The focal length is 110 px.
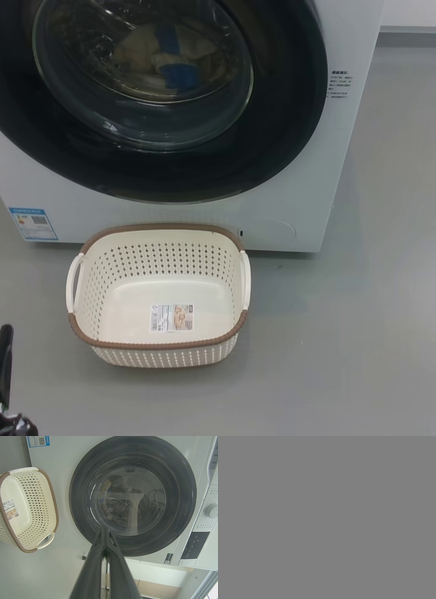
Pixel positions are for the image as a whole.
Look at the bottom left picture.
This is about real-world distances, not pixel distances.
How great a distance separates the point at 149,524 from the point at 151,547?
0.099m

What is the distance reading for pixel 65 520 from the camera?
1.766ft

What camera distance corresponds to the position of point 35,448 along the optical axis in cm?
42.8

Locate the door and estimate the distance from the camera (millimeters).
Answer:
(182, 511), 403 millimeters

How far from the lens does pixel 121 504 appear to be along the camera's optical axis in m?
0.501

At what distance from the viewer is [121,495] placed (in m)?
0.483

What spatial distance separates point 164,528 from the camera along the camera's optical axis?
0.446 m

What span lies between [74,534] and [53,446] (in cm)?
40.0

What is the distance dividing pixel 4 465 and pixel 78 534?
0.426 m

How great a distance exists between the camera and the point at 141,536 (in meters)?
0.508

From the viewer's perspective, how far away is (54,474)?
0.458m

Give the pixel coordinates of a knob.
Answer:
(213,511)

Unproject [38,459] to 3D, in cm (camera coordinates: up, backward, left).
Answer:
(24.4, -44.2, 29.5)

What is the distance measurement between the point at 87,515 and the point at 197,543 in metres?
0.471

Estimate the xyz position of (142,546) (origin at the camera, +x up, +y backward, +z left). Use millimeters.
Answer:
(-130, -502, -149)

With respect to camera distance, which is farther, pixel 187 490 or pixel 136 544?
pixel 136 544

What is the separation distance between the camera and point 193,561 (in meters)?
0.494

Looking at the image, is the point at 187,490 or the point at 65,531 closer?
the point at 187,490

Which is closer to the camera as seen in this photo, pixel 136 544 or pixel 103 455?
pixel 103 455
